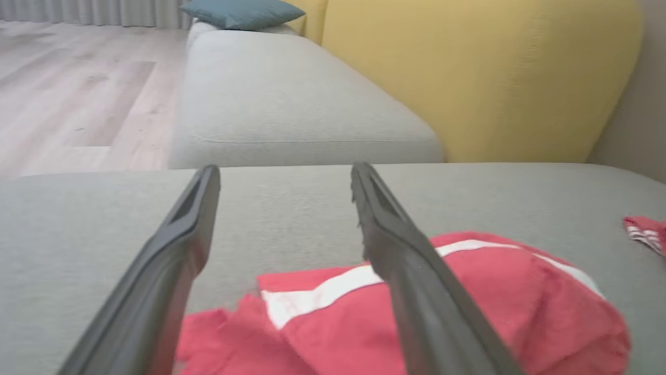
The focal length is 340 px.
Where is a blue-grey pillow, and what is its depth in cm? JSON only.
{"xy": [242, 10], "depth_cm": 163.5}
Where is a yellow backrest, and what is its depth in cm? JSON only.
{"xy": [478, 53], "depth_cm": 67.9}
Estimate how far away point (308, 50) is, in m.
1.307
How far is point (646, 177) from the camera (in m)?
0.645
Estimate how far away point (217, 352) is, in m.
0.202
